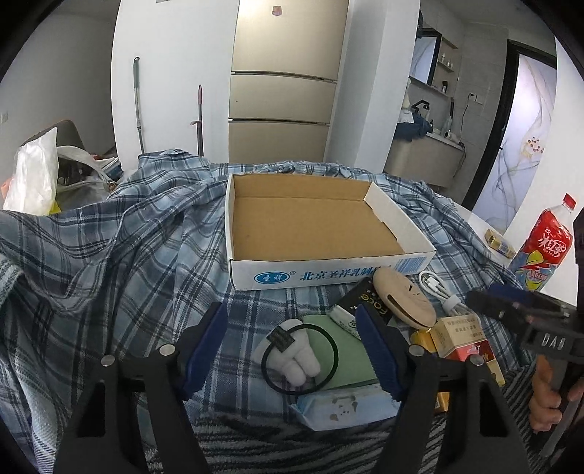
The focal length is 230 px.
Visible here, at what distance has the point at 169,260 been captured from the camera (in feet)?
0.74

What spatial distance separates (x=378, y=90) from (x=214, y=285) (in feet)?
4.48

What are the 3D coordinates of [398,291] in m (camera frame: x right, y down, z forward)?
(0.092, 0.039, 0.176)

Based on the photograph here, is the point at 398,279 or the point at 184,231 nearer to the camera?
the point at 398,279

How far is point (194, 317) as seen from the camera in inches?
6.58

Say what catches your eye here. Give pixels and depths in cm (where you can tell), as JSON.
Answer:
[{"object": "black packet", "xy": [369, 304]}, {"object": "pale blue tissue pack", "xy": [343, 405], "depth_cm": 10.3}, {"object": "open cardboard box", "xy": [328, 274], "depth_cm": 21.1}, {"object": "plaid shirt", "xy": [109, 255], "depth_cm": 15.9}, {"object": "small white plush toy", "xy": [292, 358], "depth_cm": 14.4}, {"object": "red drink bottle", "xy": [544, 248]}]

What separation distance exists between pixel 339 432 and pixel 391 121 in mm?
1501

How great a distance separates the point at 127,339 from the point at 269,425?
0.439ft

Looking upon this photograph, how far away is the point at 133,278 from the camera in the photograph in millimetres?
180

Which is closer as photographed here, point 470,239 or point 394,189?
point 470,239

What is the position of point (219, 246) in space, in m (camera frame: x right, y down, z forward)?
(-0.080, 0.001, 0.241)

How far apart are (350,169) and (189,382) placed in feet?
1.52

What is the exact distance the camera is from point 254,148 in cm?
106.6

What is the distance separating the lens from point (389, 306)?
172 millimetres

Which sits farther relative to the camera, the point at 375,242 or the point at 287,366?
the point at 375,242

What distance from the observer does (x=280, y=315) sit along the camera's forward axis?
0.644 feet

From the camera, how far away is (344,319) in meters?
0.18

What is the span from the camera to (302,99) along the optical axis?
93.3 cm
